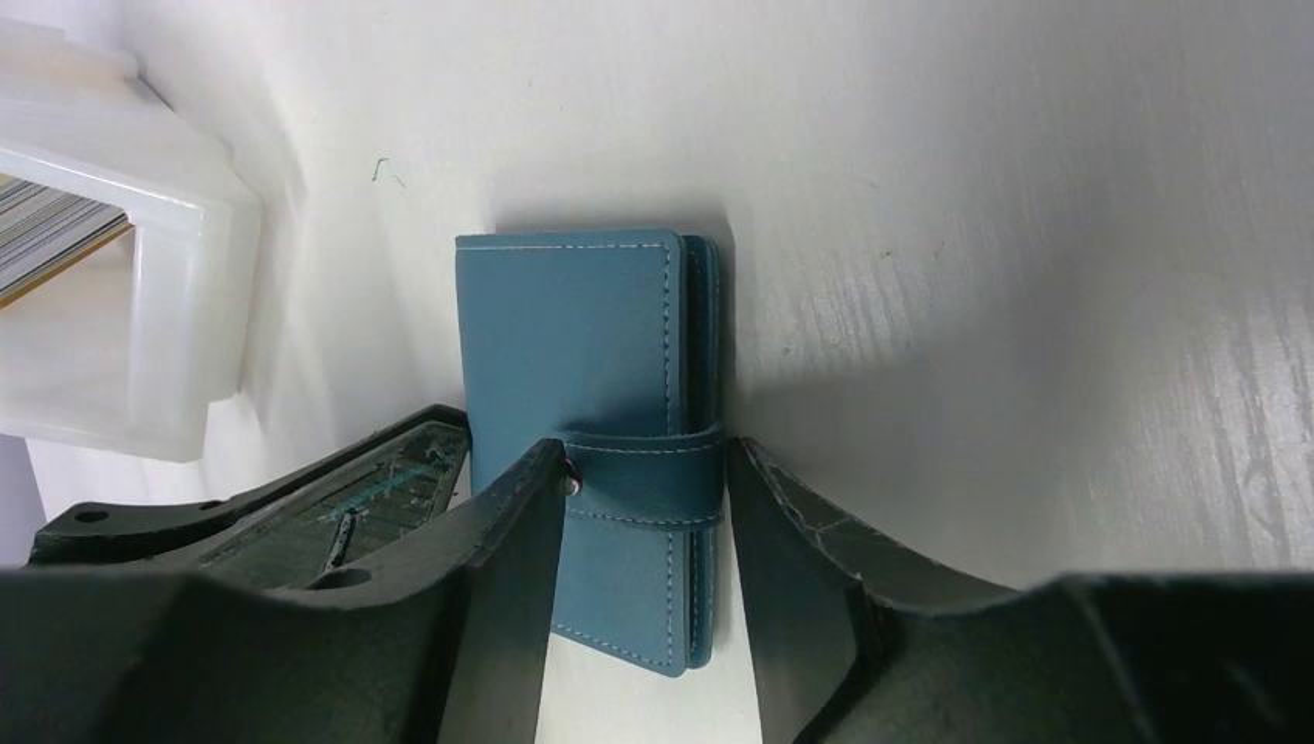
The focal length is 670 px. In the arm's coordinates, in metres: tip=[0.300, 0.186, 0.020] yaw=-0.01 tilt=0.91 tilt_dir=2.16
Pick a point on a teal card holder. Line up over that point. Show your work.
Teal card holder: pixel (581, 357)
Spot straight below the gripper: (646, 449)
Gap right in the image ≈ -0.018 m
Gap up in the image ≈ 0.019 m
Image right, in the arm's axes = (cos(yaw), sin(yaw)) = (cos(-0.01), sin(-0.01)) = (1.000, -0.010)
Image up, in the arm's axes = (-sin(yaw), cos(yaw)) = (0.010, 1.000)
Move = gap right × image right + gap up × image up = -0.018 × (1.000, -0.010) + 0.019 × (0.010, 1.000) = (-0.018, 0.019) m
New position = tip + move = (0.300, 0.186) + (-0.018, 0.019) = (0.282, 0.205) m
Distance to move = √((-0.018)² + 0.019²) = 0.026 m
Already lined up (within 0.02 m)? 0.026 ≥ 0.02, so no
